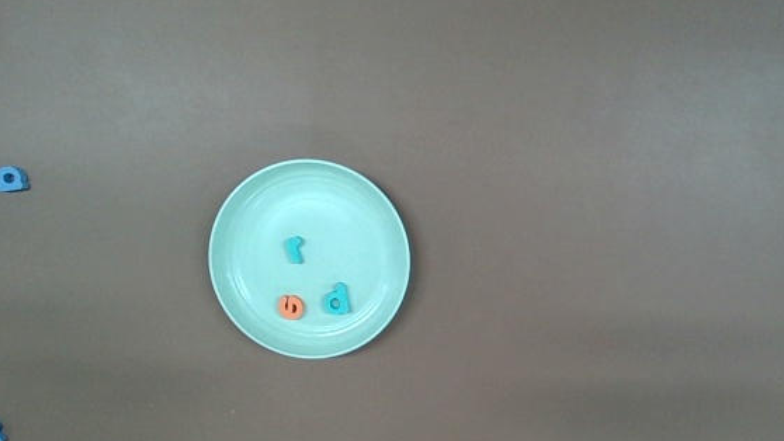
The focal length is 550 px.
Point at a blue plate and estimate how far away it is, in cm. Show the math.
Position in the image: (349, 277)
Opposite edges: (208, 259), (409, 259)
Size in pixels = 409 − 208 = 201 px
True size ≈ 19.9 cm
Distance = focal length × true size / size in pixels = 550 × 19.9 / 201 = 54.5 cm
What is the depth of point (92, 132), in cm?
54.1
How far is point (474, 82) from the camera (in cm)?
53.3
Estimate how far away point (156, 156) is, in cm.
54.5
